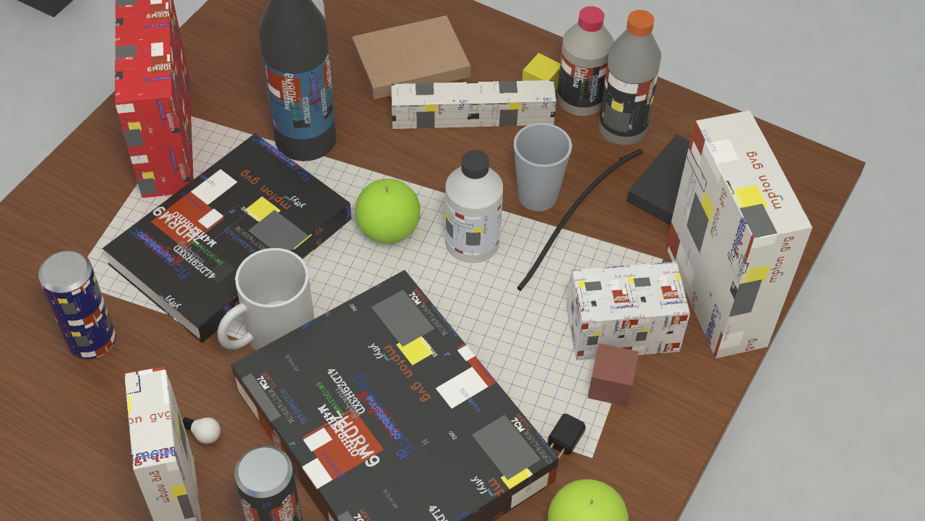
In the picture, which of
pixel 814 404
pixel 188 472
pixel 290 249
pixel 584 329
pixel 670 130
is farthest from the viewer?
pixel 814 404

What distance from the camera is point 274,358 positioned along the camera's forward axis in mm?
1367

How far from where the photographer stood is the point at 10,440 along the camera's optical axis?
136.6cm

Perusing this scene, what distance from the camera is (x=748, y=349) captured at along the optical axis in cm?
144.1

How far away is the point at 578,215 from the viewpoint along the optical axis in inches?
61.22

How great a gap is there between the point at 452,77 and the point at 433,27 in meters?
0.080

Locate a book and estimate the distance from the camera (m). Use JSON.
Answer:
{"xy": [223, 231], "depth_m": 1.493}

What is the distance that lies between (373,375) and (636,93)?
18.66 inches

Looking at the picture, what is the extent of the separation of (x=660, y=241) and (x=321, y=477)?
1.649ft

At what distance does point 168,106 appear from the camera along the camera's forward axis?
1442 mm

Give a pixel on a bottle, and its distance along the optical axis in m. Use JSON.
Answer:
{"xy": [584, 64], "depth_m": 1.577}

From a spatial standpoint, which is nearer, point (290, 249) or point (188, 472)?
point (188, 472)

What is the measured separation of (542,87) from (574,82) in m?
0.040

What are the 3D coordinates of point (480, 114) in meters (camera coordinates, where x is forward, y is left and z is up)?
(1.617, -0.023, 0.179)

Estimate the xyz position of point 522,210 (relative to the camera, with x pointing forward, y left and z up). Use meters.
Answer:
(1.557, -0.071, 0.059)

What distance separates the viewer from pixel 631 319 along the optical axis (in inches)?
54.30

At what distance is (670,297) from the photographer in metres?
1.394

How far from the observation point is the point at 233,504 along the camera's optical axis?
1.327 metres

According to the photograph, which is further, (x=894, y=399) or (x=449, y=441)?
(x=894, y=399)
